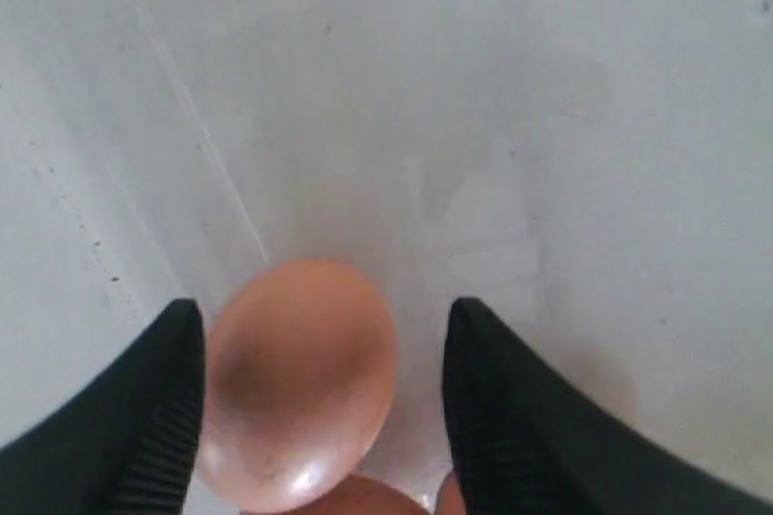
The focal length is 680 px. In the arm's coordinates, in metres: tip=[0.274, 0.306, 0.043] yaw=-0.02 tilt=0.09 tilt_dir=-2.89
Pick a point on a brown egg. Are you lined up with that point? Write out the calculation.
Brown egg: pixel (300, 346)
Spot straight below the gripper: (331, 321)
Gap right in the picture ≈ -0.005 m
Gap up in the picture ≈ -0.003 m
Picture right, in the arm's axes = (cos(yaw), sin(yaw)) = (cos(-0.02), sin(-0.02)) = (1.000, -0.020)
Picture up, in the arm's axes = (-sin(yaw), cos(yaw)) = (0.020, 1.000)
Move = gap right × picture right + gap up × picture up = -0.005 × (1.000, -0.020) + (-0.003) × (0.020, 1.000) = (-0.005, -0.003) m
Target = tip + move = (0.274, 0.306) + (-0.005, -0.003) = (0.269, 0.303) m
Distance to move = √((-0.005)² + (-0.003)²) = 0.006 m
Lined up (within 0.02 m)? 0.006 < 0.02, so yes
